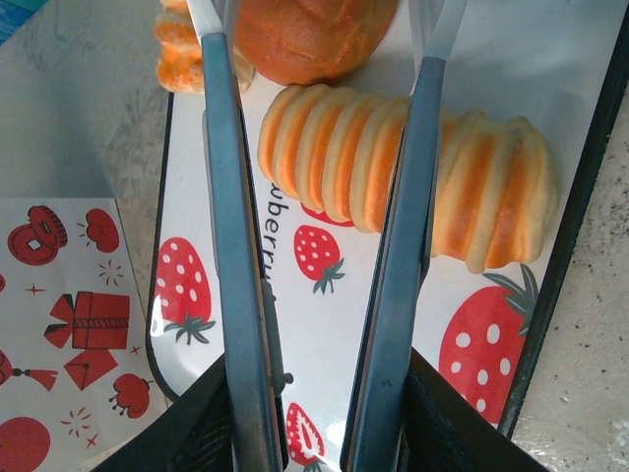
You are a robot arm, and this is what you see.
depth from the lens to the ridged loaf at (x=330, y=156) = 17.7 cm
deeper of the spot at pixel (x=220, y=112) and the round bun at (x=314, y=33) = The round bun at (x=314, y=33)
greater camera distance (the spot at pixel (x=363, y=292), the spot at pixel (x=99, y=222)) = The spot at pixel (x=99, y=222)
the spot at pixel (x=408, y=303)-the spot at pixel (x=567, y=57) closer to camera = The spot at pixel (x=408, y=303)
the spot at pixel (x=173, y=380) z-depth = 31.5 cm
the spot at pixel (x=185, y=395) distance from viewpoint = 7.2 cm
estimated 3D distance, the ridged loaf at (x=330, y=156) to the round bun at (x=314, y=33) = 6.0 cm
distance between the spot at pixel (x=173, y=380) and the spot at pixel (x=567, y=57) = 33.2 cm
